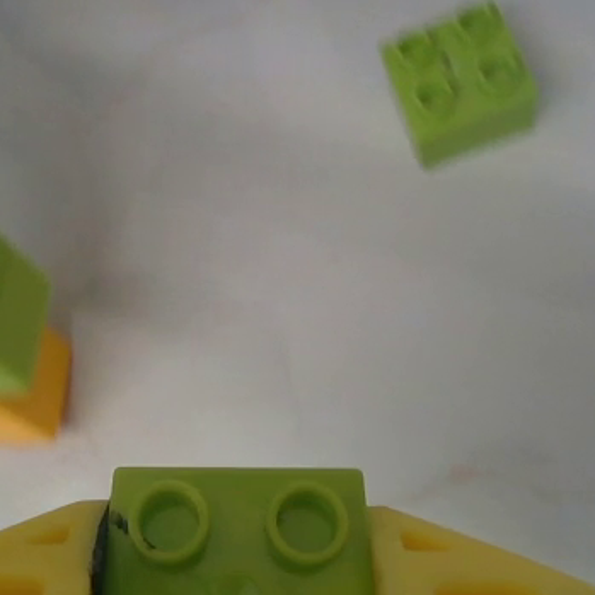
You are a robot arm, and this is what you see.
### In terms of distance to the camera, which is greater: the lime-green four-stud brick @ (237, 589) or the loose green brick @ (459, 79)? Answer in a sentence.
In terms of distance to the camera, between the lime-green four-stud brick @ (237, 589) and the loose green brick @ (459, 79) the larger belongs to the loose green brick.

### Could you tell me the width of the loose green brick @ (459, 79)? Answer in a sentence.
The real-world width of the loose green brick @ (459, 79) is close to 3.2 cm.

